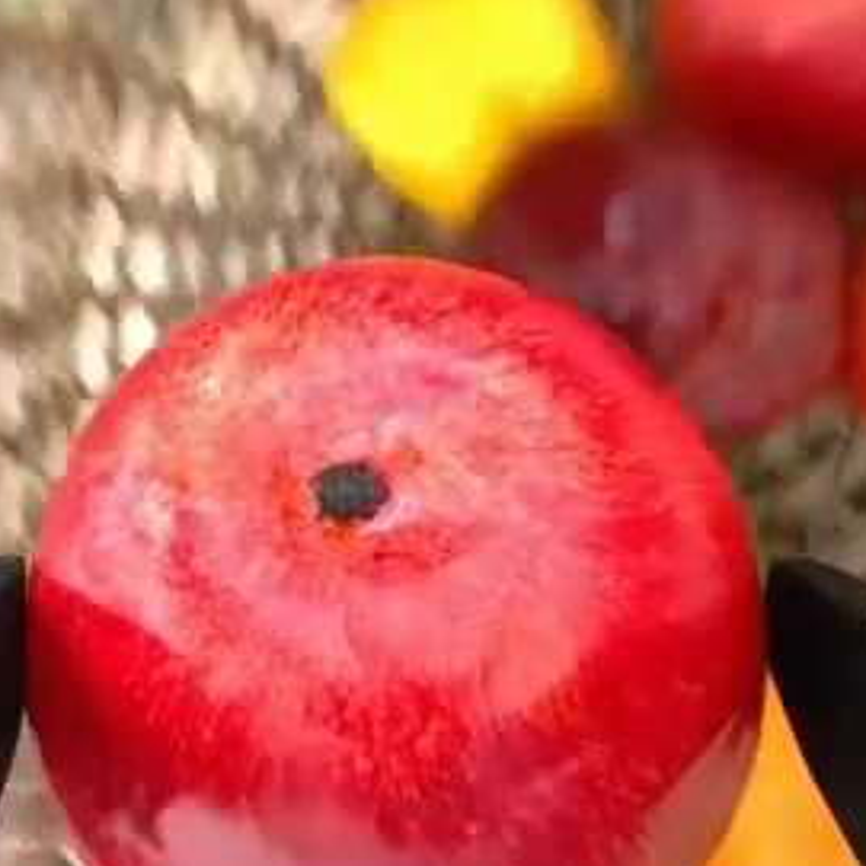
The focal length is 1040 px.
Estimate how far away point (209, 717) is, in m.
0.086
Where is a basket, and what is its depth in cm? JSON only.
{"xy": [91, 161], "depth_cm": 23.0}
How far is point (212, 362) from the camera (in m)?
0.098
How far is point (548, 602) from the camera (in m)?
0.085
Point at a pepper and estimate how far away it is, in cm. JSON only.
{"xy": [474, 62], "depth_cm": 24.8}
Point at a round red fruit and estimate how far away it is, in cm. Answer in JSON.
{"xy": [397, 618], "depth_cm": 8.5}
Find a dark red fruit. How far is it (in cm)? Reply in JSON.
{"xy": [647, 222], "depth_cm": 19.1}
